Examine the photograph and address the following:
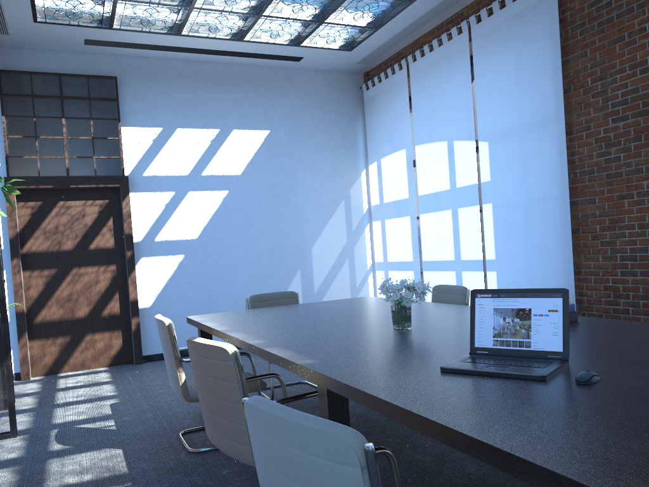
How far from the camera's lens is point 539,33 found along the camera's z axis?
5.41 metres

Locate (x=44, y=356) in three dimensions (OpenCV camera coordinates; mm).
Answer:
(-3457, 1121, 6938)

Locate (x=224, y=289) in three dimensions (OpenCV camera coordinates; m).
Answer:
(-1.40, 0.33, 7.81)

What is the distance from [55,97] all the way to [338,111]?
3.89 m

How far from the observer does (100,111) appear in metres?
7.12

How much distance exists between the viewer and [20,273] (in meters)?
6.71

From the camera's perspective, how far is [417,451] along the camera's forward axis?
3525 millimetres

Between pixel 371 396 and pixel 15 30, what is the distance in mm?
6491

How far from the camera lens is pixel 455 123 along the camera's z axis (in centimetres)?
667

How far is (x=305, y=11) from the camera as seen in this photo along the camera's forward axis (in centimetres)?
636

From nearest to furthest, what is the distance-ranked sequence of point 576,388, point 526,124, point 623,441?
1. point 623,441
2. point 576,388
3. point 526,124

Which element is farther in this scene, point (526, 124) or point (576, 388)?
point (526, 124)

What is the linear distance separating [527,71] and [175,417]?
4653mm

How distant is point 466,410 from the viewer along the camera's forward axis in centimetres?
161

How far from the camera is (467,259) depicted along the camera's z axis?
21.8 ft

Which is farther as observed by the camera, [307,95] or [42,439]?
[307,95]

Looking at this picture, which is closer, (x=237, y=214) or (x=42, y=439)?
(x=42, y=439)

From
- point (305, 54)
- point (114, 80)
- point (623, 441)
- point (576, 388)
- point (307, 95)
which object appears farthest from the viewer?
point (307, 95)

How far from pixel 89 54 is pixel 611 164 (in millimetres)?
6175

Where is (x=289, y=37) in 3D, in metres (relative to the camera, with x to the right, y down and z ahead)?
(-0.44, -2.89, 7.09)

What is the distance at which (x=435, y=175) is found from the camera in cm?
710

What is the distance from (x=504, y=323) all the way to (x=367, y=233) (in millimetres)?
6552

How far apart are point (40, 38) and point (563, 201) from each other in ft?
19.9
